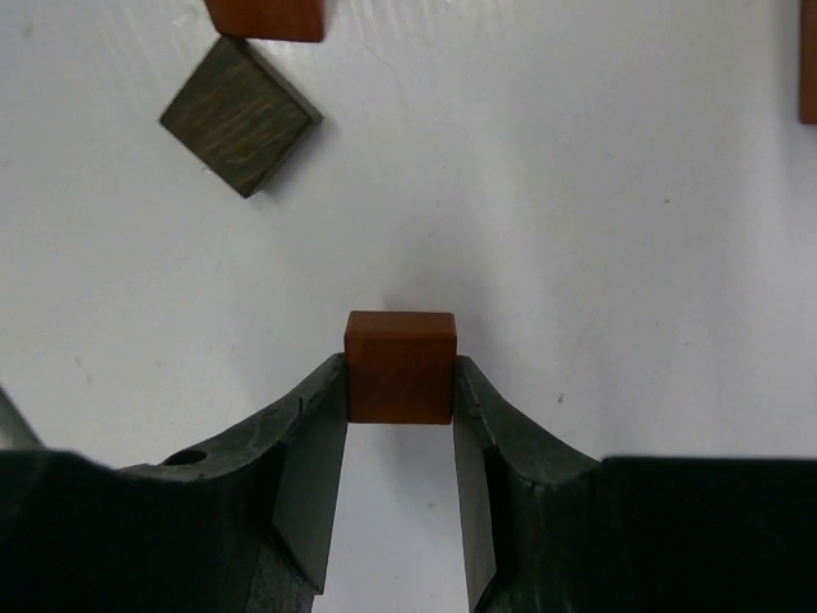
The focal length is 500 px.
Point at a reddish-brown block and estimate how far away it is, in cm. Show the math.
Location: (401, 354)
Opposite edges: (400, 313), (400, 423)
Size in the image = 423 - 313 = 110 px
True size ≈ 3.1 cm
Depth = focal length * true size / size in the image = 500 * 3.1 / 110 = 14.1 cm
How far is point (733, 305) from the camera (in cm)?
16.4
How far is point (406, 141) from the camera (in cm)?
14.5
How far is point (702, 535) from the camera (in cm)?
3.1
